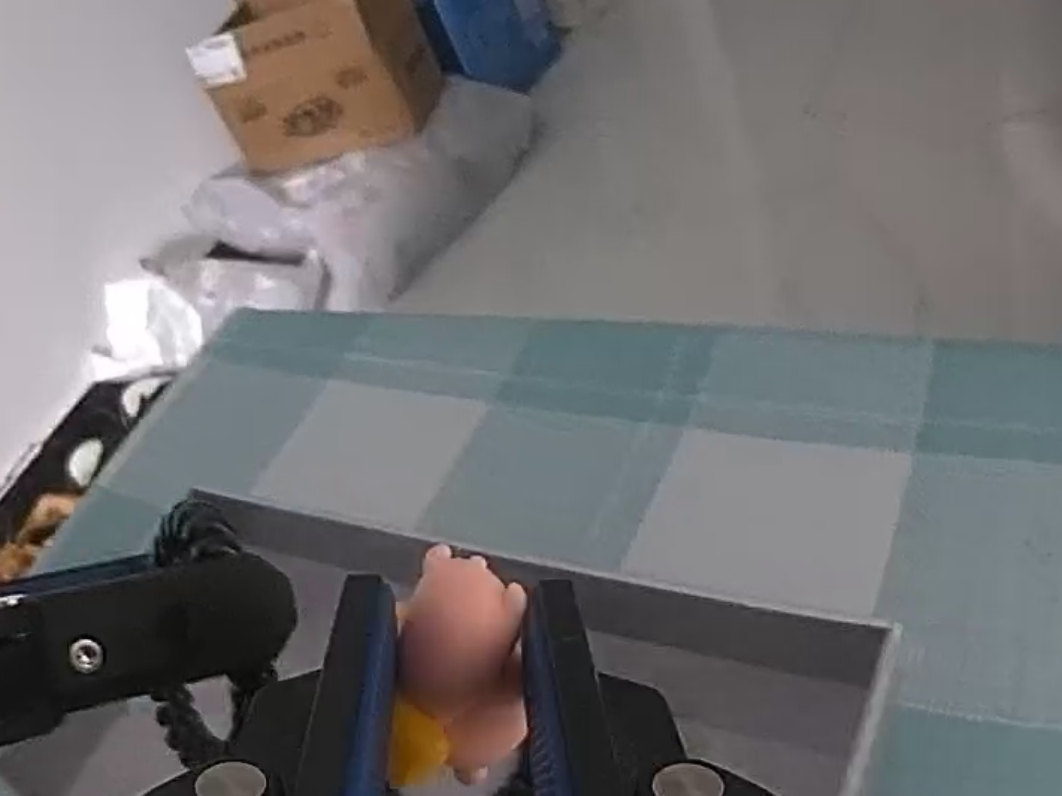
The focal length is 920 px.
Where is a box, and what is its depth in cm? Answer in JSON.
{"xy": [317, 67], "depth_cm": 110.6}
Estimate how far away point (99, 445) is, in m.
1.063
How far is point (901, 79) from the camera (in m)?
1.090
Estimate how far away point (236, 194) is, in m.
1.207
